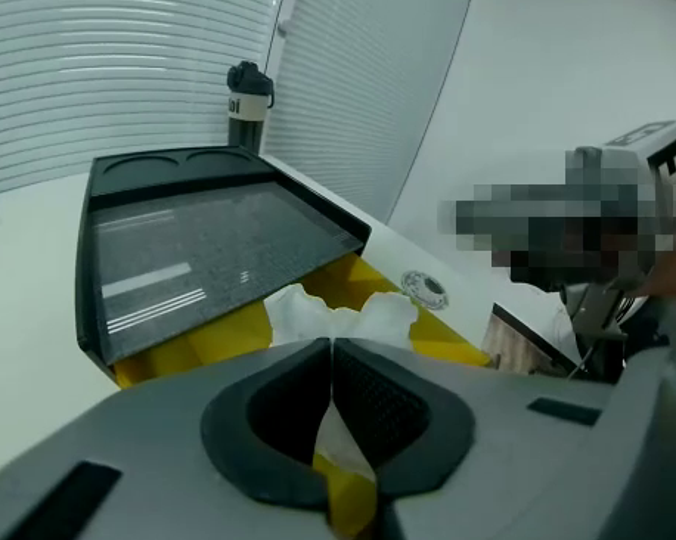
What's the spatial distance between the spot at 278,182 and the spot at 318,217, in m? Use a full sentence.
The segment joining the spot at 278,182 and the spot at 318,217 has a length of 0.078 m.
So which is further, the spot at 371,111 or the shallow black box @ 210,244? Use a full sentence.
Of the spot at 371,111 and the shallow black box @ 210,244, the camera is farther from the spot at 371,111.
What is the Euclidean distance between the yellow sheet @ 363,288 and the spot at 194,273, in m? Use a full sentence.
The straight-line distance between the yellow sheet @ 363,288 and the spot at 194,273 is 0.141 m.
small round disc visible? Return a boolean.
true
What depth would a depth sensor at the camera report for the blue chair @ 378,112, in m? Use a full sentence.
I can't answer that: there isn't a blue chair in the photo.
